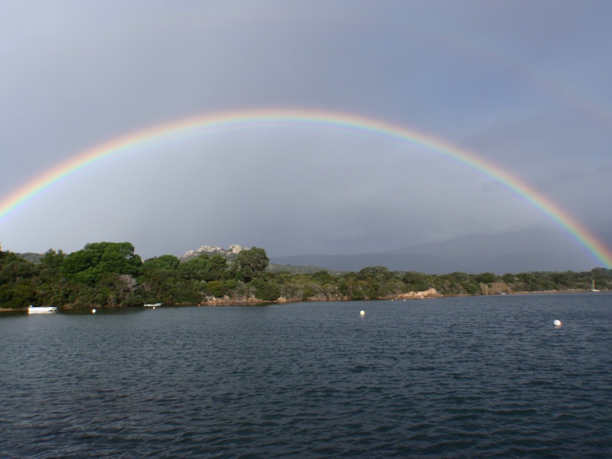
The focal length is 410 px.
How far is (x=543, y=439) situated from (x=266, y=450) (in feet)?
39.7

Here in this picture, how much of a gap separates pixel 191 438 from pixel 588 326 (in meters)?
62.1

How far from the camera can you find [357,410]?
21.8m

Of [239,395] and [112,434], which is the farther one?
[239,395]

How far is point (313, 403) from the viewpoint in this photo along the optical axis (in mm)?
23125

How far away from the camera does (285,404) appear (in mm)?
23094

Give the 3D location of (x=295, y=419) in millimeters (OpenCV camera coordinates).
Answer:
(-528, 9571, 20656)

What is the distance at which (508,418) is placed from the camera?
67.7 ft

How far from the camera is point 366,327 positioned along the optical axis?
6200cm

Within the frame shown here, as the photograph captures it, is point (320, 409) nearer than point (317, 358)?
Yes

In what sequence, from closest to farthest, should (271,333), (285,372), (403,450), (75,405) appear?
(403,450)
(75,405)
(285,372)
(271,333)

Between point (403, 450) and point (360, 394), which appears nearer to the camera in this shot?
point (403, 450)

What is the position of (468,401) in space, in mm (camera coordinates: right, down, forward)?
(9255, 9801, 23359)

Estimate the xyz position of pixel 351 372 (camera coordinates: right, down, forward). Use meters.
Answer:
(3.46, 10.80, 31.02)

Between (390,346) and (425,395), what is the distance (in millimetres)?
18602

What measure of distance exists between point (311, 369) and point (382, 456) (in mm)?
16479

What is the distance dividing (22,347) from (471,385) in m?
45.9

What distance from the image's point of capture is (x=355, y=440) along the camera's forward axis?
17906mm

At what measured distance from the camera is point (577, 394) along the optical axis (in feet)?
80.4

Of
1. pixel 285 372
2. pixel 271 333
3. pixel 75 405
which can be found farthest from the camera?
pixel 271 333

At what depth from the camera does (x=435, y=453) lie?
16.5 meters

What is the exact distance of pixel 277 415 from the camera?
70.0ft

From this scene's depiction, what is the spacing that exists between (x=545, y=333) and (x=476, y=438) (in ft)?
134
